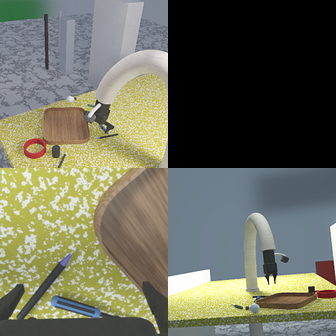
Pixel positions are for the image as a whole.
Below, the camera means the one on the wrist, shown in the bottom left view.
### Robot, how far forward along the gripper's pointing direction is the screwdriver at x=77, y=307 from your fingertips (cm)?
5.8 cm

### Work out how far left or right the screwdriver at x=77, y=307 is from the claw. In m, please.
Left by 0.012 m

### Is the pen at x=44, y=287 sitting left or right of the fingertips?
Left

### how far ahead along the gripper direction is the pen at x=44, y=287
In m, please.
0.055 m

